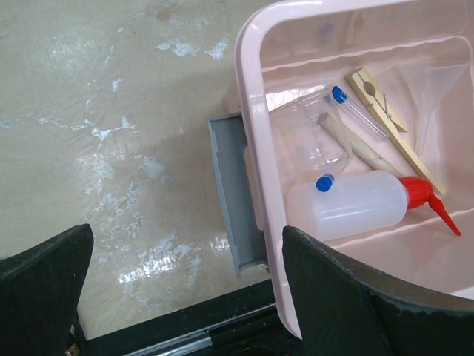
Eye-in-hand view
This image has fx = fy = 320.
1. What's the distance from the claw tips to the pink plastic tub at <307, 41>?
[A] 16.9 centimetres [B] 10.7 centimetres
A
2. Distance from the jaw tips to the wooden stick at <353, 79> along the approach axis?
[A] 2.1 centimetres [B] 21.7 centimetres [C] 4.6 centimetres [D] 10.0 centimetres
B
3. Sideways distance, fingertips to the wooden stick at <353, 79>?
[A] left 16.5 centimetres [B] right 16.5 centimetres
B
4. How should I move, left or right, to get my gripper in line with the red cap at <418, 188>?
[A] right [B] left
A
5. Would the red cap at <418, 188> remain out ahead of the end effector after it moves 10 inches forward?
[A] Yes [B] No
B
